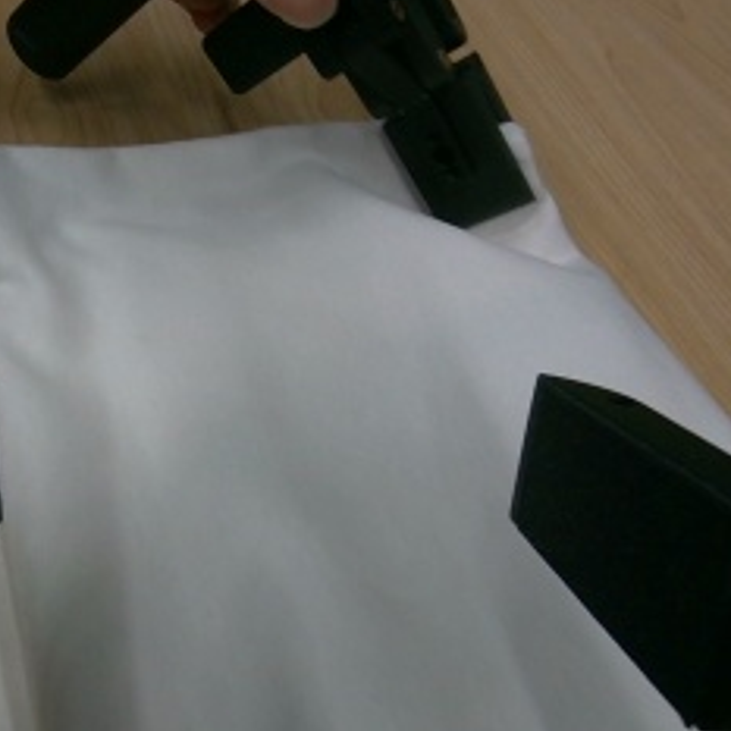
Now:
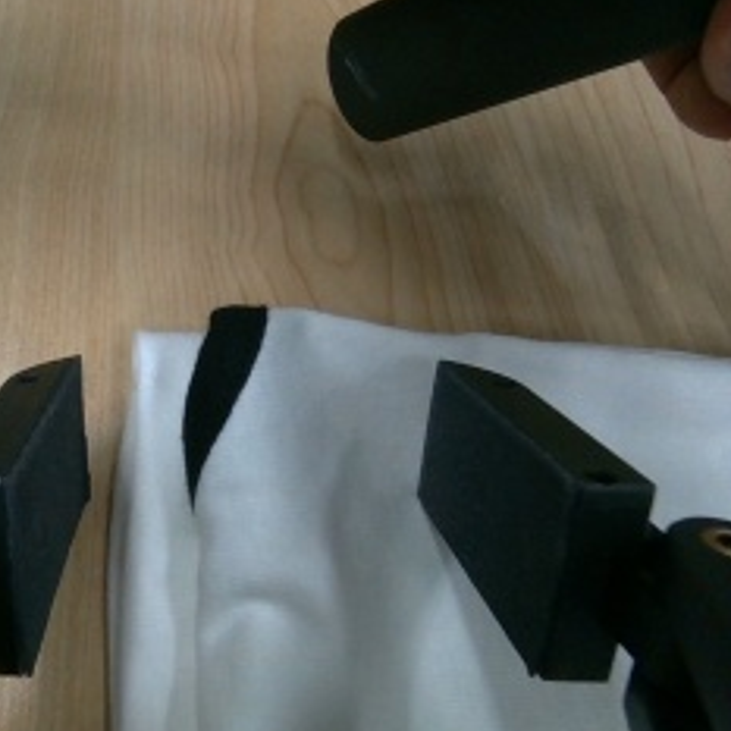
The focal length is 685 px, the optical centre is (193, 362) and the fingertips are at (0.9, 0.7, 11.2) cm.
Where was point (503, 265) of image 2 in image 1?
[157, 134]
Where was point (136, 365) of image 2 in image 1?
out of view
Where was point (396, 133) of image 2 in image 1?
[64, 71]
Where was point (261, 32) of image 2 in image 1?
out of view
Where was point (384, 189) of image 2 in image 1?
[81, 106]
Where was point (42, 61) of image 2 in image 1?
out of view
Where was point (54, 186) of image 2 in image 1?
out of view
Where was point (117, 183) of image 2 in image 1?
out of view
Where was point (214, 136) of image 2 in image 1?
out of view
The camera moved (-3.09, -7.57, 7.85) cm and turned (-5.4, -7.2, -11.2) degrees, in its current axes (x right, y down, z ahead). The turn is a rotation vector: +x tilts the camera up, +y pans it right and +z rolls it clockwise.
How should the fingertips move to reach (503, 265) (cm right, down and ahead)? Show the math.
In image 1: (157, 134)
Lens distortion: small
Without the rotation = (157, 134) rotated by (5.4, 7.2, 11.2) degrees = (296, 64)
Disparity in x = 296 − 503 = -207 px
Pixels from centre = 296 − 193 = 103 px
Depth = (focal length × move right − pixels from centre × move ahead) ÷ disparity = (685 × (-3.09) − 103 × 7.85) ÷ (-207) = (-2116.65 − 808.55) ÷ (-207) = -2925.2 ÷ (-207) = 14.1 cm
Right of the camera = (x − centre x) × depth ÷ focal length = (503 − 193) × 14.1 ÷ 685 = 6.4 cm
Down from the camera = (y − centre y) × depth ÷ focal length = (265 − 362) × 14.1 ÷ 685 = -2.0 cm
From the fingertips = (right, down, depth) − fingertips = (6.4, -2.0, 14.1) − (0.9, 0.7, 11.2) = (5.5, -2.7, 2.9) cm
Would the fingertips close on that exact spot? no
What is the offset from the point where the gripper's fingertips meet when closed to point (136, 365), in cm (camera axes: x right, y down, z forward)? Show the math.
In image 1: out of view, so can't triangulate
Depth ≈ 12.2 cm
Right of the camera = (x − centre x) × depth ÷ focal length = (136 − 193) × 12.2 ÷ 685 = -1.0 cm
Down from the camera = (y − centre y) × depth ÷ focal length = (365 − 362) × 12.2 ÷ 685 = 0.1 cm
From the fingertips = (right, down, depth) − fingertips = (-1.0, 0.1, 12.2) − (0.9, 0.7, 11.2) = (-1.9, -0.6, 1.0) cm
Would the fingertips close on that exact spot? maybe
